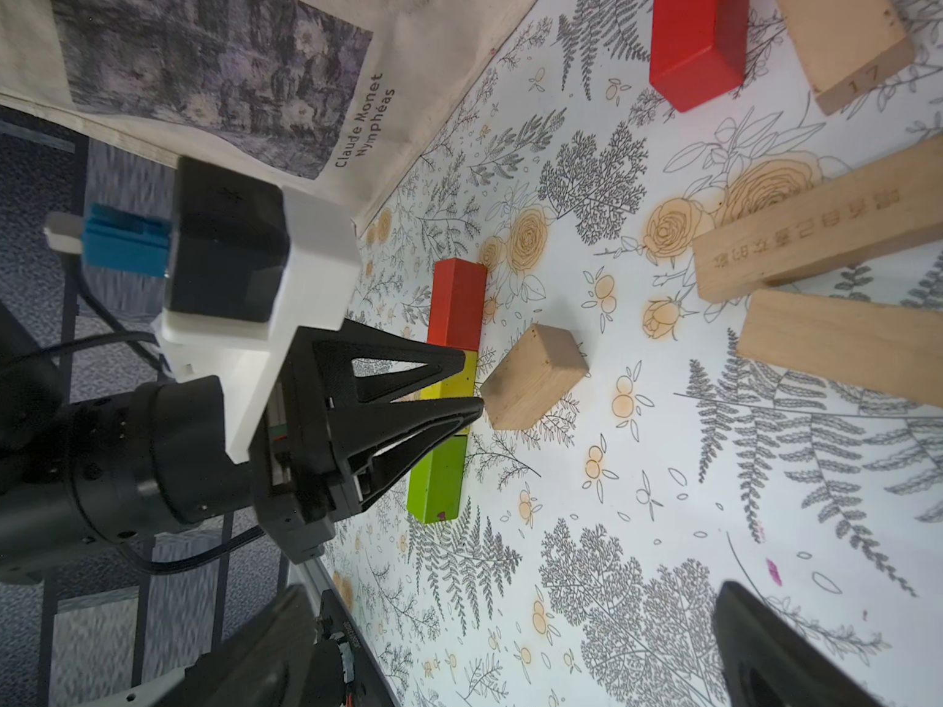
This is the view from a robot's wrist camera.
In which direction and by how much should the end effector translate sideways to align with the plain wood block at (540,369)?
Roughly 1.6 centimeters right.
